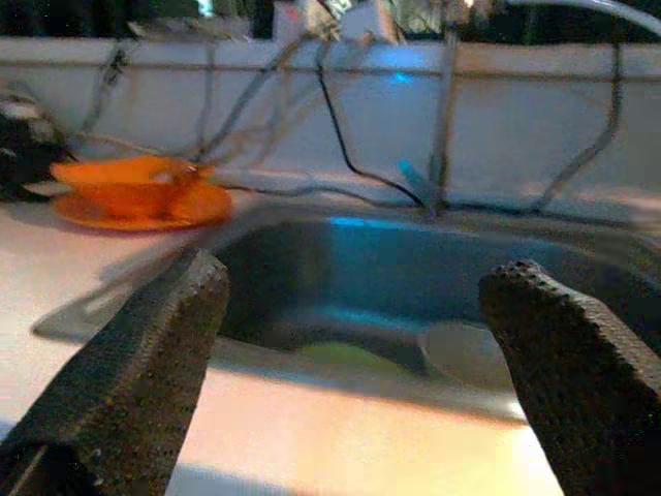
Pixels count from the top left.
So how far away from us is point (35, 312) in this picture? It's 30cm away.
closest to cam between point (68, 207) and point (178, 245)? The nearer one is point (178, 245).
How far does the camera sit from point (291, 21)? 65cm or so.
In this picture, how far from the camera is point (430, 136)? Roughly 61cm.
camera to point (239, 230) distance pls Point (239, 230) sits about 52cm away.
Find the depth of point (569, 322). I'd say 7cm.
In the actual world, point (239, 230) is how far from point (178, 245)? About 9cm, straight-line.
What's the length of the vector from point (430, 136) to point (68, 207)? Around 50cm, point to point.
